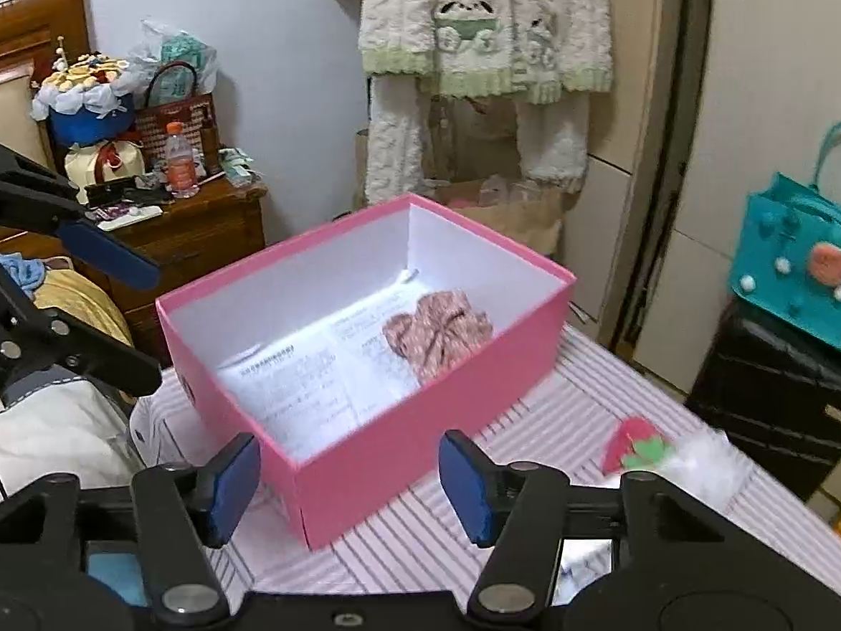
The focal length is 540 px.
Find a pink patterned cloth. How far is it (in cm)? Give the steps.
Location: (444, 330)
Endpoints: (401, 356), (471, 309)
Span in pixels = √((471 − 401)² + (356 − 309)²) = 84 px
True span ≈ 7.9 cm
Distance = focal length × true span / span in pixels = 540 × 7.9 / 84 = 50.8 cm
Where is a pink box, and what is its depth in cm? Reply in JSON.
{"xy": [289, 317], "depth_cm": 51.5}
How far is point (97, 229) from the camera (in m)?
0.242
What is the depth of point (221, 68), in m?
1.328
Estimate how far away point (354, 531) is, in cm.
36.9
